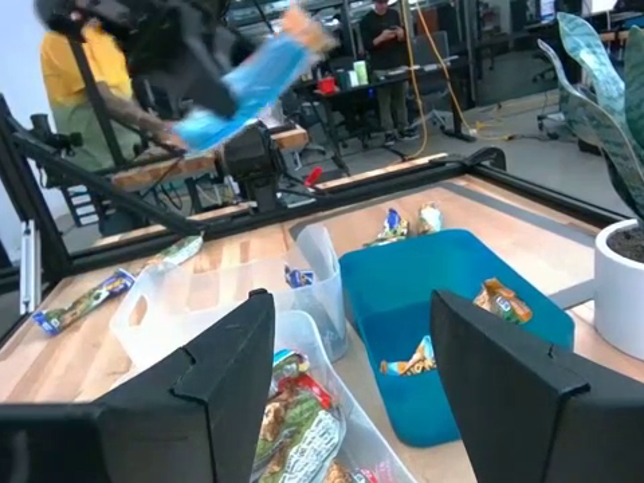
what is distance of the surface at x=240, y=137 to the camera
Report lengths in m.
0.695 meters
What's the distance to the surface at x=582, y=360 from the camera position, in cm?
7.0 centimeters
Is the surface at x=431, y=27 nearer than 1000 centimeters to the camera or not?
Yes
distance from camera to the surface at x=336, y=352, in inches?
15.1 inches
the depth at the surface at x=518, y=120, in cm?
447.5 centimeters
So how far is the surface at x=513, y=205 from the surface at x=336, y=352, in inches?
14.8 inches
